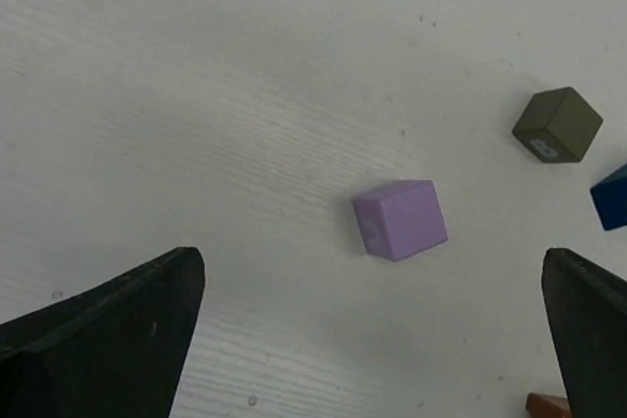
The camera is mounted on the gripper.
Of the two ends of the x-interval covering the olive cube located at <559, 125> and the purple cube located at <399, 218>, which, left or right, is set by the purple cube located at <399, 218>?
left
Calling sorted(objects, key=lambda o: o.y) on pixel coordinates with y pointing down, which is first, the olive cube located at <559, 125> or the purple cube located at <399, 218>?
the olive cube
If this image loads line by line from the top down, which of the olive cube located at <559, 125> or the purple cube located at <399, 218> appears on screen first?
the olive cube
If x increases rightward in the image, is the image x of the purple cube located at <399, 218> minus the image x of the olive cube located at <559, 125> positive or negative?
negative
